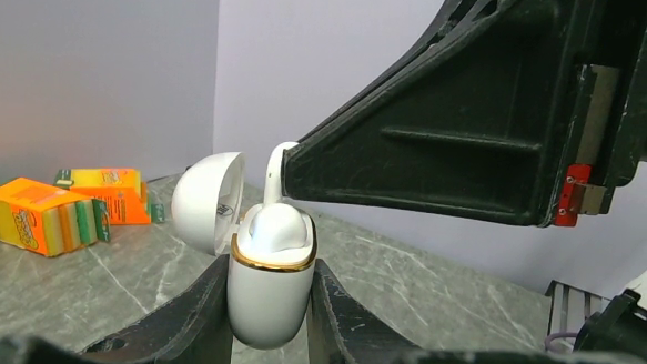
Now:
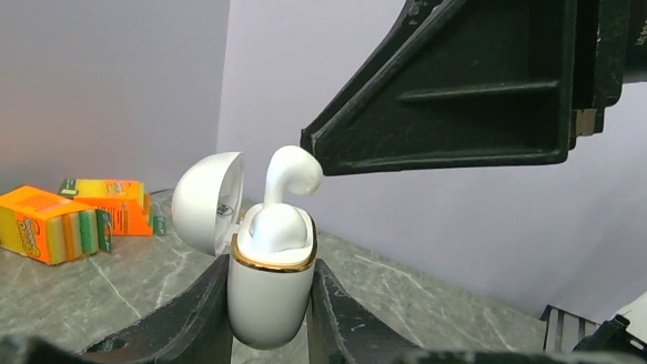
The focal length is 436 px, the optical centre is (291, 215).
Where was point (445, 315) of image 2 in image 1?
[449, 294]
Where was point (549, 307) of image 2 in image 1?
[554, 283]
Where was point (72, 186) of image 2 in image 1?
[68, 177]
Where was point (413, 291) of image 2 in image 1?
[416, 270]
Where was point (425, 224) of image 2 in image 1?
hidden
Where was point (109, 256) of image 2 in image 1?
[108, 246]
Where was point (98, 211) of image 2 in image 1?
[94, 201]
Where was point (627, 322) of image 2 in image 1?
[638, 296]
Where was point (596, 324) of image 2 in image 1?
[603, 298]
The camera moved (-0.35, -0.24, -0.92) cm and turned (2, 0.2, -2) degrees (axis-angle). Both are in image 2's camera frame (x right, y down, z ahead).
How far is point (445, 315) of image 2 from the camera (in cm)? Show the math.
Same point in image 1: (449, 294)
Lens distortion: small
With the camera's turn undone = (449, 294) rotated by (-2, -0.2, 2) degrees = (445, 315)
Parallax in x = 445 - 445 = 0 px, too small to triangulate
Depth ≈ 63.5 cm
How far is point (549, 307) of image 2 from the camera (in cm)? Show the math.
Same point in image 1: (554, 283)
Lens distortion: small
With the camera's turn undone = (554, 283) rotated by (-2, -0.2, 2) degrees = (551, 308)
Parallax in x = 551 - 549 = 2 px, too small to triangulate
Depth ≈ 68.8 cm
